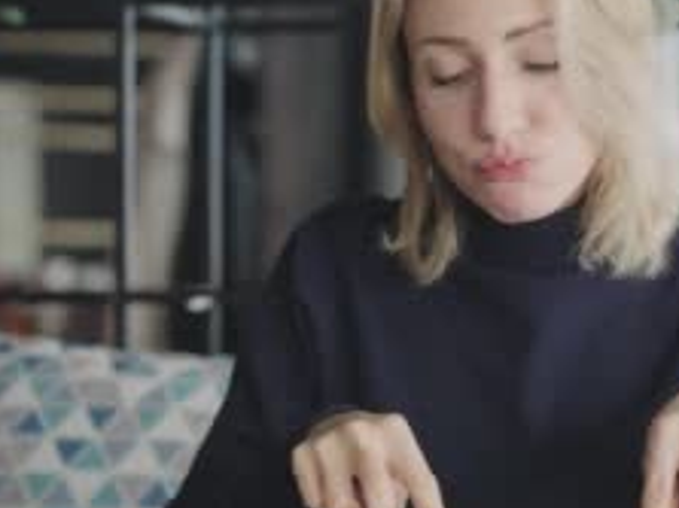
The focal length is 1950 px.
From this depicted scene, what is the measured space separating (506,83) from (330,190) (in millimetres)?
3616

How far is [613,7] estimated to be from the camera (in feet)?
5.22

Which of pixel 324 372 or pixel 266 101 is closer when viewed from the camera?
pixel 324 372

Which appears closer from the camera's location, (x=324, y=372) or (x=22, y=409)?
(x=324, y=372)

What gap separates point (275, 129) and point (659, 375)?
376 centimetres

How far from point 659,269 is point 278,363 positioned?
349 millimetres

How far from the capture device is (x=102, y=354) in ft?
8.32

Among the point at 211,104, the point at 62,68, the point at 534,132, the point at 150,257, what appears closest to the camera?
the point at 534,132

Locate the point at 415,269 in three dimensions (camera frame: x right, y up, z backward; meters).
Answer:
(0.07, -0.01, -1.72)

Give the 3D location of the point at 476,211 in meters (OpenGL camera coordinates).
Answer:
(0.12, 0.04, -1.73)

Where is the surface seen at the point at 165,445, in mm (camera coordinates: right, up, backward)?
(-209, -232, -2385)

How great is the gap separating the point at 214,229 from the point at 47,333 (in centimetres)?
488

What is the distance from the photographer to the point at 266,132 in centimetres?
542

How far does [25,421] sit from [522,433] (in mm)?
941

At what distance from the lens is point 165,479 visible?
2.35 m

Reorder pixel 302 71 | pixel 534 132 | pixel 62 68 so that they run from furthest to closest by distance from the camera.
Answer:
1. pixel 62 68
2. pixel 302 71
3. pixel 534 132

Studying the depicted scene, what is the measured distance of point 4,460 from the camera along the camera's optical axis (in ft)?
7.84

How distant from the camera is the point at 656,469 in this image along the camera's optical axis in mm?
1194

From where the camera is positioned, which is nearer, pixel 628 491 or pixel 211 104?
pixel 628 491

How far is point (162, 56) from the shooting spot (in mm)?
8089

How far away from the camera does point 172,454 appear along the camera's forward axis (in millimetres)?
2379

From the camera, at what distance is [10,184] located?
10037mm

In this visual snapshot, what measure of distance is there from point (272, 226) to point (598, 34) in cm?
348
